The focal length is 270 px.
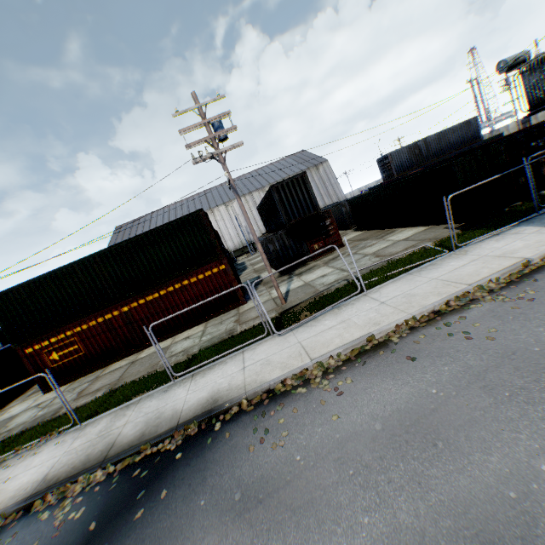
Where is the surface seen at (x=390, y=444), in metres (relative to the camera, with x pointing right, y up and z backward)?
(1.84, -2.67, -4.25)

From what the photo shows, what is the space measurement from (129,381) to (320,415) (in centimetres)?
947

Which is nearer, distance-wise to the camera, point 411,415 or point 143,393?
point 411,415

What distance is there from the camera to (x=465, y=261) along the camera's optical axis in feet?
29.9

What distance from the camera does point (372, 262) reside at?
1345 cm

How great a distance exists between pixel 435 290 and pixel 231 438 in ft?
22.2

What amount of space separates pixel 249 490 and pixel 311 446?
4.00 feet

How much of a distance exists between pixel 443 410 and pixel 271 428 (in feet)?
10.5

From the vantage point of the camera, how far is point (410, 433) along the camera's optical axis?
4.29 meters

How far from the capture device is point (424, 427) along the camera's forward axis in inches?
168

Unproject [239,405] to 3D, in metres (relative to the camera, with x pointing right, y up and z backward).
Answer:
(-0.82, -3.35, -6.85)

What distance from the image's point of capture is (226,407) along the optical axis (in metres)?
6.81

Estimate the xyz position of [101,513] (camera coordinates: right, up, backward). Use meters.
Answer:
(-3.35, -4.71, -5.34)

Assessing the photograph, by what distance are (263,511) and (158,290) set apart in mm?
13206

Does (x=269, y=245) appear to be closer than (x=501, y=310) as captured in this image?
No

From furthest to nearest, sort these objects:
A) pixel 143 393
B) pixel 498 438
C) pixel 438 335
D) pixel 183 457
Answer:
pixel 143 393
pixel 438 335
pixel 183 457
pixel 498 438

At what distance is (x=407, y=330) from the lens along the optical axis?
6988 millimetres

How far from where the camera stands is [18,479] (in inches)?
296

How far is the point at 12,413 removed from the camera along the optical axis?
46.7ft

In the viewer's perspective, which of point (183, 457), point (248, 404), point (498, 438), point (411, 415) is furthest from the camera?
point (248, 404)

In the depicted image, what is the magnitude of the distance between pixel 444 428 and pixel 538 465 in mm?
1058

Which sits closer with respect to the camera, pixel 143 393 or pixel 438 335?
pixel 438 335

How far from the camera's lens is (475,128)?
108 ft
